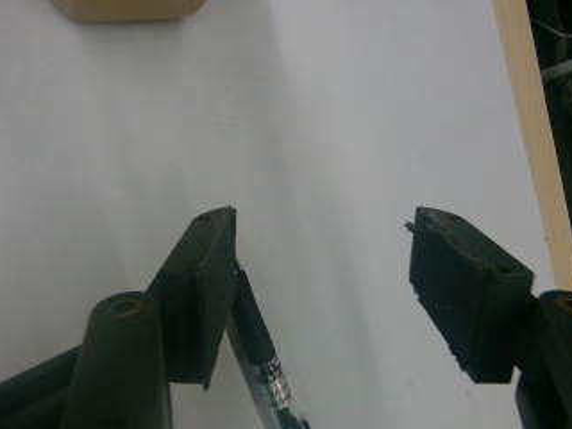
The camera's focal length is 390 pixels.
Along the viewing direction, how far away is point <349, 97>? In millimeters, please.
Approx. 199 mm.

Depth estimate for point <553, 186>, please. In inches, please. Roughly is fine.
Approx. 14 in.

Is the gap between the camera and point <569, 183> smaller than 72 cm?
No.

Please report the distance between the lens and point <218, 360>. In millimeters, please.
Approx. 154 mm.

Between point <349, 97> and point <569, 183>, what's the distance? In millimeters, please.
Approx. 1807 mm.

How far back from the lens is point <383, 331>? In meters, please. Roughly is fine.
Approx. 0.20 m.

